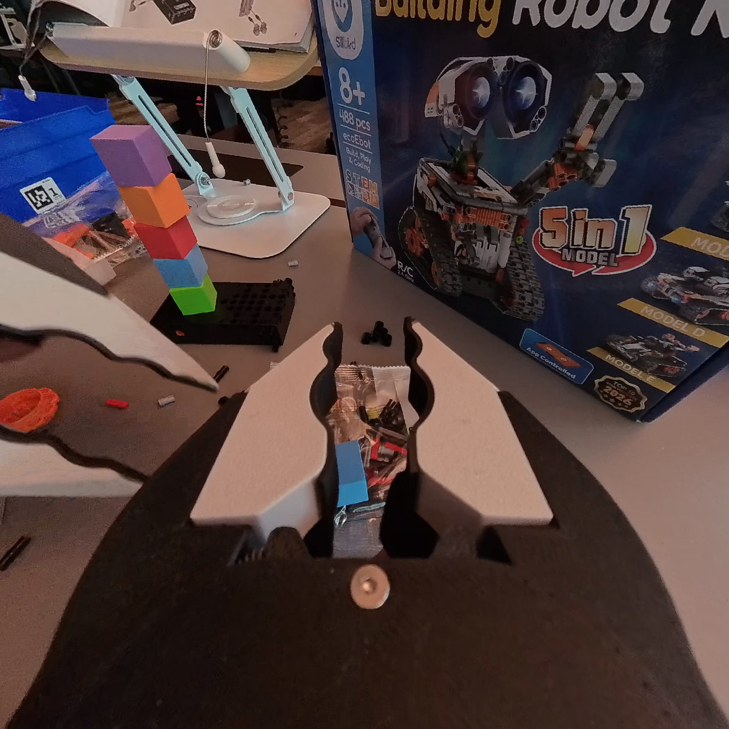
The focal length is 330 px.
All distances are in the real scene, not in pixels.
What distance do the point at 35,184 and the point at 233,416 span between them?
1.775 ft

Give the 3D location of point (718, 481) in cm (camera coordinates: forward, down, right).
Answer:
(20.0, 7.1, 21.7)

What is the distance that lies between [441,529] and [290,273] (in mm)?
326

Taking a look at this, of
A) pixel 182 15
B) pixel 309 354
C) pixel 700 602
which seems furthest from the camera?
pixel 182 15

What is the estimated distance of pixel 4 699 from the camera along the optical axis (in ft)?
0.504

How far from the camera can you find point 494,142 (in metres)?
0.187

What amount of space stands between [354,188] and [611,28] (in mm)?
221

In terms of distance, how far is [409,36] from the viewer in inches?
7.48

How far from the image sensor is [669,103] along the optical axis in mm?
126

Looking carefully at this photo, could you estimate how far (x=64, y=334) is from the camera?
140 millimetres

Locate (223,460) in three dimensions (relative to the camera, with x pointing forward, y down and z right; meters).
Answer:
(0.074, 0.021, -0.031)

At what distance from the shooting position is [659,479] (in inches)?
7.98

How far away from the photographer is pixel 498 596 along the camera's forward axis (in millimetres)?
49

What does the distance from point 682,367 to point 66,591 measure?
1.149 feet

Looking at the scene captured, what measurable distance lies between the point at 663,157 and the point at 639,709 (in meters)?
0.187

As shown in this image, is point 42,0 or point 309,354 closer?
point 309,354

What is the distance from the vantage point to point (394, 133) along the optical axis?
0.240m

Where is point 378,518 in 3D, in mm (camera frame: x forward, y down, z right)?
(191, 87, 8)

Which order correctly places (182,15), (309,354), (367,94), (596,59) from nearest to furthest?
(309,354) < (596,59) < (367,94) < (182,15)

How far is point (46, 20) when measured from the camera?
30.2cm

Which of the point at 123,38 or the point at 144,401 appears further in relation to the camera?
the point at 123,38

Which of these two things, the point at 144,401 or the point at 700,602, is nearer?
the point at 700,602

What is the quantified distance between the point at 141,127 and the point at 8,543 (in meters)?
0.250
